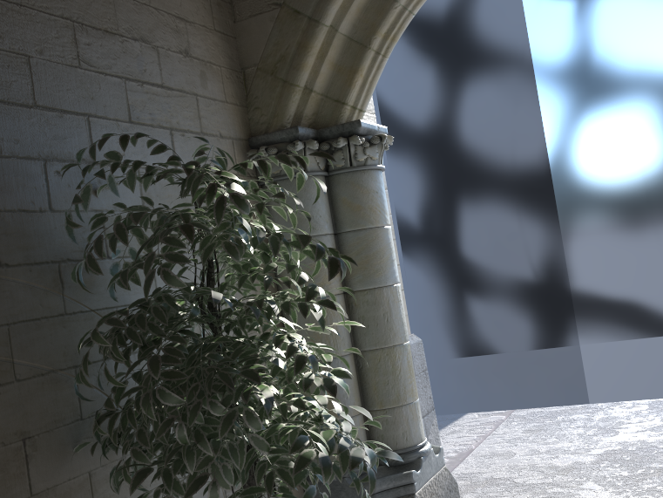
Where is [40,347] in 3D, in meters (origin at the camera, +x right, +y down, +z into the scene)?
(-0.71, 0.24, 1.93)

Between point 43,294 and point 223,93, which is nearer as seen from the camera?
point 43,294

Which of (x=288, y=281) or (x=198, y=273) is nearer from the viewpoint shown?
(x=288, y=281)

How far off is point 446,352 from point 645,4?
7.32 ft

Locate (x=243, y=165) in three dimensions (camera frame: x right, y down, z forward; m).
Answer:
(-0.22, -0.21, 1.96)

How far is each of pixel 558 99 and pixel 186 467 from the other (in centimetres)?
330

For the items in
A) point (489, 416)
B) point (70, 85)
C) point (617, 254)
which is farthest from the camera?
point (489, 416)

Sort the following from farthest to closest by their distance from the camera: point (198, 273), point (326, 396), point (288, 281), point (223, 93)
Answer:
1. point (223, 93)
2. point (198, 273)
3. point (326, 396)
4. point (288, 281)

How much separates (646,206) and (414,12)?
1.93 metres

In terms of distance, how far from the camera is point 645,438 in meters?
4.22

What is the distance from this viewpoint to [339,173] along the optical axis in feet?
9.73

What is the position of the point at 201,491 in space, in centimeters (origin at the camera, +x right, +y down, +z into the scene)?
(-40, 74, 238)

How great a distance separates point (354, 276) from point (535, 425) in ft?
8.49

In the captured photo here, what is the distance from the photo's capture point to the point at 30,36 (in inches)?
81.3

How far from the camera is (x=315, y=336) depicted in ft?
9.41

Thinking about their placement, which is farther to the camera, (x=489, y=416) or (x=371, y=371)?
(x=489, y=416)

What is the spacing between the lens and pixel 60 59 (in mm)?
2149

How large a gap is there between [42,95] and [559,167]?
3.01 meters

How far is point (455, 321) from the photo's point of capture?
181 inches

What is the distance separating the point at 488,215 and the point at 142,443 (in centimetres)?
312

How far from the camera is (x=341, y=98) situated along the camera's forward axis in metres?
2.98

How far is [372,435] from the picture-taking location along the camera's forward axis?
9.68 ft

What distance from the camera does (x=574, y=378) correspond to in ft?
27.6
